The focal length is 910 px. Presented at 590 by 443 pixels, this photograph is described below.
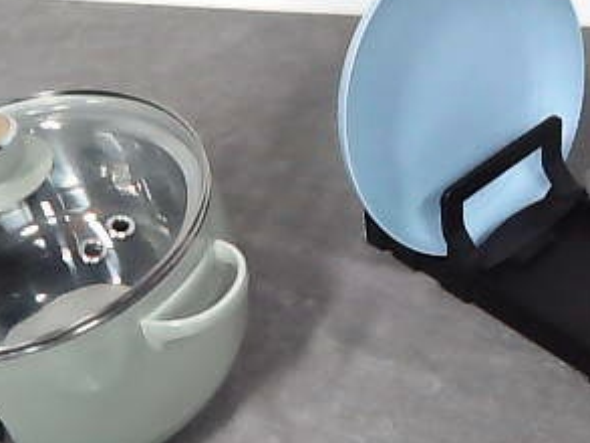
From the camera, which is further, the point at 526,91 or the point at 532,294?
the point at 526,91

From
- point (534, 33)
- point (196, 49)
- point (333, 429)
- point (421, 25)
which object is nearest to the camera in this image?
point (333, 429)

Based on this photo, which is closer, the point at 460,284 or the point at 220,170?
the point at 460,284

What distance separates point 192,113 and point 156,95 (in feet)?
0.180

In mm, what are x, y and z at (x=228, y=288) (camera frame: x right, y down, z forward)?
(-38, 38, 520)

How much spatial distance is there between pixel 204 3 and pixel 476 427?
1.956 feet

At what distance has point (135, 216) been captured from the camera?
622mm

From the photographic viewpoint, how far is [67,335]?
1.507 ft

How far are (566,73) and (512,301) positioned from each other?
0.542 ft

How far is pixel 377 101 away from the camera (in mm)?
589

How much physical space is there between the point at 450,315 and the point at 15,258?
0.303 m

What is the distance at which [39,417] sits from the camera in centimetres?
47.8

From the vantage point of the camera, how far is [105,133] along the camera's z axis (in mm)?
608

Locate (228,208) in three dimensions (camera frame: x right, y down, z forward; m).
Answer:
(-0.053, -0.011, 0.726)

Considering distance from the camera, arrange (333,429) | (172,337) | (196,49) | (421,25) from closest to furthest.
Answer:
1. (172,337)
2. (333,429)
3. (421,25)
4. (196,49)

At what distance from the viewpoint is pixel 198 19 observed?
0.961 metres

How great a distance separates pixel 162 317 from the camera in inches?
19.01

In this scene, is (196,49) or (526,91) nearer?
(526,91)

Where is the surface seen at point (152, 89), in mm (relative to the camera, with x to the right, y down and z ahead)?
(-136, -125, 872)

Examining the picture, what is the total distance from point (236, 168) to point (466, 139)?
0.674 ft

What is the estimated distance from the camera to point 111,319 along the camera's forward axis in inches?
18.31

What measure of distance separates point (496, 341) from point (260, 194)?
23.3 cm

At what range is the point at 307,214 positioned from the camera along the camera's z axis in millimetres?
706
